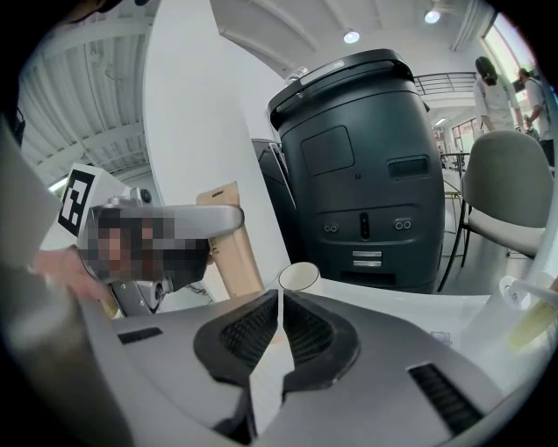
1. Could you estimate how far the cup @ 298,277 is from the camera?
approximately 23.7 centimeters
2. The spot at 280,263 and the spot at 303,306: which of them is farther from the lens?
the spot at 280,263
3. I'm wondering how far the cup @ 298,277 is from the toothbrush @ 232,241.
approximately 16.5 centimeters
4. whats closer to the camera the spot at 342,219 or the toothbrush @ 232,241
the toothbrush @ 232,241
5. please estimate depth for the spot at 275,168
approximately 76.7 centimeters
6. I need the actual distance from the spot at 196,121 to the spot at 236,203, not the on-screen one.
approximately 24.5 centimeters
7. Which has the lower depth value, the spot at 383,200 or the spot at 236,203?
the spot at 236,203
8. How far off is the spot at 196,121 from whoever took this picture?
approximately 21.0 centimeters
